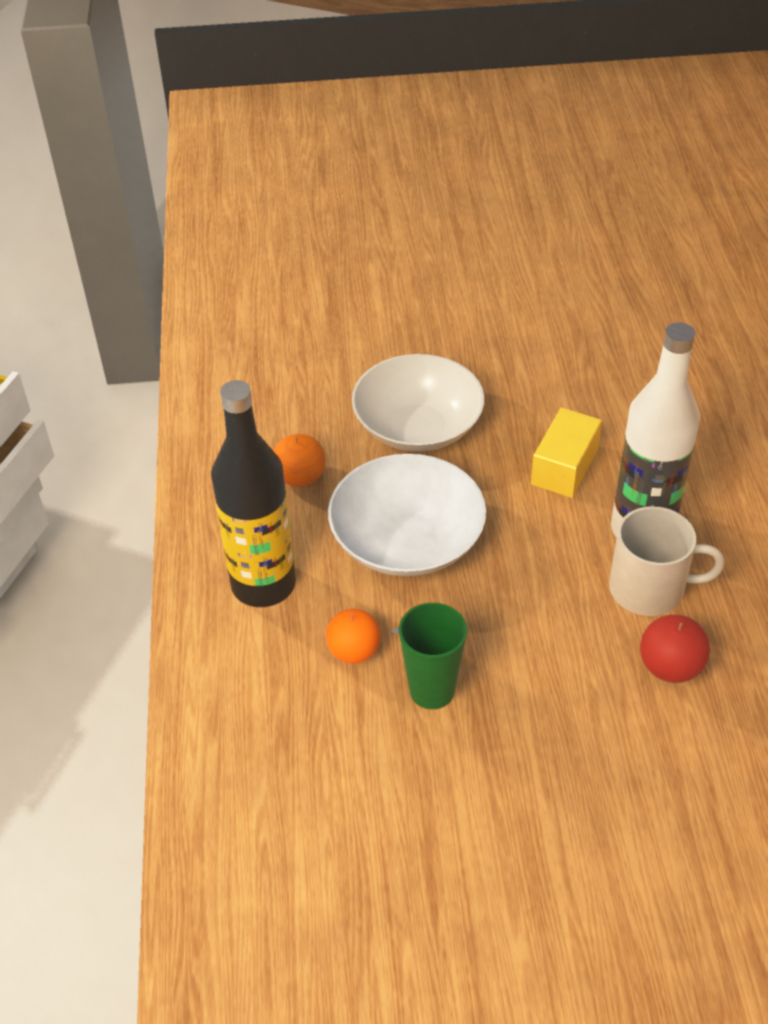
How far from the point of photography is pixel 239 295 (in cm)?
185.8

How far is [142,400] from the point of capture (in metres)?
2.882

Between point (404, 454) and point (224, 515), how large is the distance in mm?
280

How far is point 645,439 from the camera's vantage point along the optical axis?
1.399 metres

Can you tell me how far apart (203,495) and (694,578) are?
1.955 feet

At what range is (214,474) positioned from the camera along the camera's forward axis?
1.354 m

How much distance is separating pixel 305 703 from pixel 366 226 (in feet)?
2.809

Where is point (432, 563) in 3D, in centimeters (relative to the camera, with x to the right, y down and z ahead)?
(5.6, 6.0, 150.8)

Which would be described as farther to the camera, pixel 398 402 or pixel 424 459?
pixel 398 402

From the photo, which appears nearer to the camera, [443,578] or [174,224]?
[443,578]

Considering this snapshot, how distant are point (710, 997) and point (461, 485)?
0.636 metres

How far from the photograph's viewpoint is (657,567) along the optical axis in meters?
1.397

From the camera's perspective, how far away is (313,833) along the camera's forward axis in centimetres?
129.0

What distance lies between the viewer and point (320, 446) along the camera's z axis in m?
1.585

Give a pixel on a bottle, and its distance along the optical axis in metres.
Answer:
(252, 506), 1.353 metres

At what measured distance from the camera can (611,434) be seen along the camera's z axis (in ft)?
5.426

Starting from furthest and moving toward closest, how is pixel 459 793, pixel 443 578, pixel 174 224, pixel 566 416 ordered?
1. pixel 174 224
2. pixel 566 416
3. pixel 443 578
4. pixel 459 793

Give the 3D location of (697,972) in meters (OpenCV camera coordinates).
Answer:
(0.287, 0.421, 1.188)
